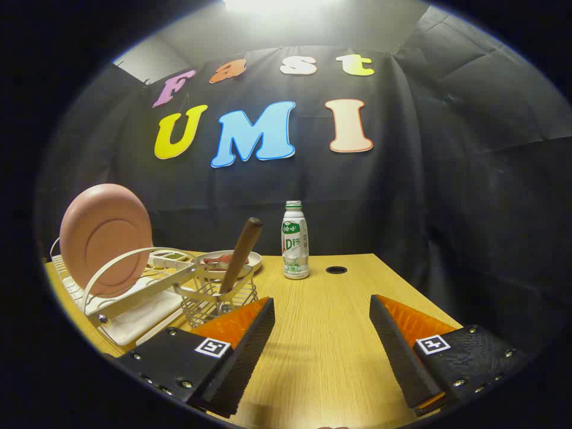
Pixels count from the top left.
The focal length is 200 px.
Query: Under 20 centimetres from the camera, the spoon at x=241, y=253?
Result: Yes
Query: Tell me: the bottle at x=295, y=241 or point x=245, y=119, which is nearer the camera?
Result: The bottle at x=295, y=241
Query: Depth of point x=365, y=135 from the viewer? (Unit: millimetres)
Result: 670 millimetres
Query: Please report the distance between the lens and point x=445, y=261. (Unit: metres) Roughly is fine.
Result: 0.50 metres
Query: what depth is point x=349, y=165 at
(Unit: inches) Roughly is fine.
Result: 27 inches
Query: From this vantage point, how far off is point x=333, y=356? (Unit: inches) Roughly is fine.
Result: 6 inches
